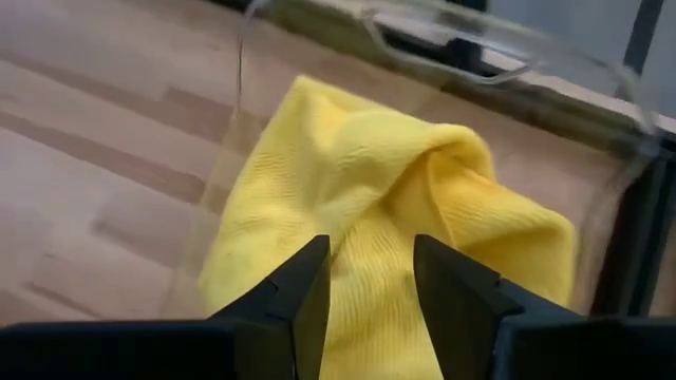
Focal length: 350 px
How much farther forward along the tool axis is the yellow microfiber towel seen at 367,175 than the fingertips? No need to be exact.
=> about 4cm
